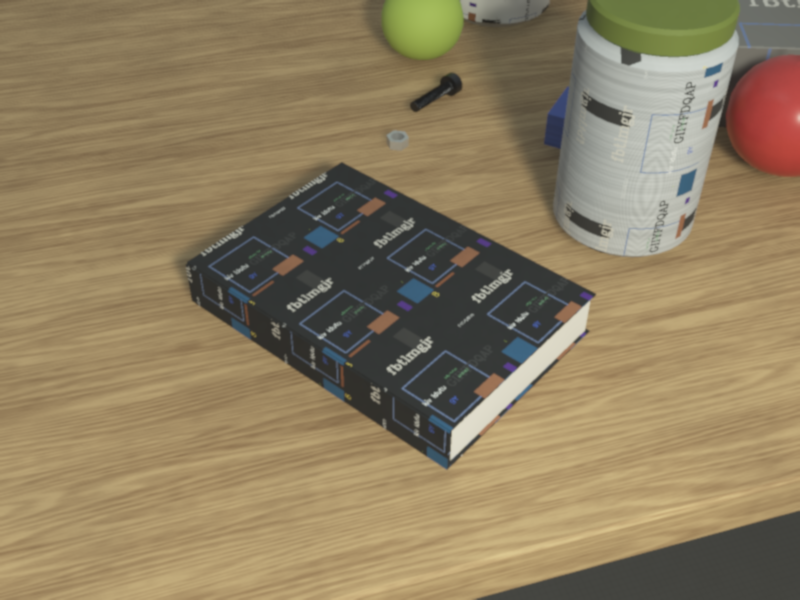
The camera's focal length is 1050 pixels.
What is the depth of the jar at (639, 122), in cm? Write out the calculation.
Actual size ≈ 8.0 cm
Endpoints: (566, 113), (715, 133)
Apparent size = sqrt((715 - 566)^2 + (133 - 113)^2) = 150 px
Distance = focal length * actual size / apparent size = 1050 * 8.0 / 150 = 56.0 cm
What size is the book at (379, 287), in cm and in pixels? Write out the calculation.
Actual size ≈ 18.0 cm
Endpoints: (265, 212), (530, 388)
Apparent size = sqrt((530 - 265)^2 + (388 - 212)^2) = 318 px
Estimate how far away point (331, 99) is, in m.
0.73
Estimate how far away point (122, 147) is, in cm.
68.6
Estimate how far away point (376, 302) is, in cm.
53.8
